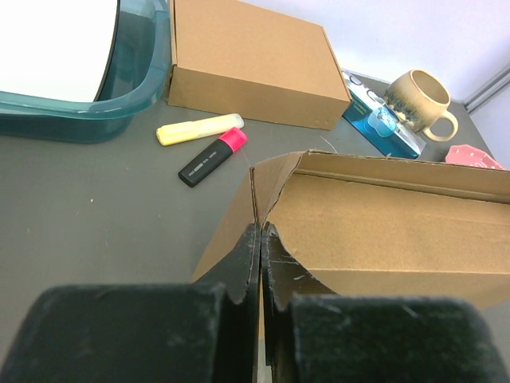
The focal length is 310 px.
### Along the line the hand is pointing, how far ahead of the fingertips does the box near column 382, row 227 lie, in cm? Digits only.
2.4

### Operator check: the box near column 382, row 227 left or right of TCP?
right

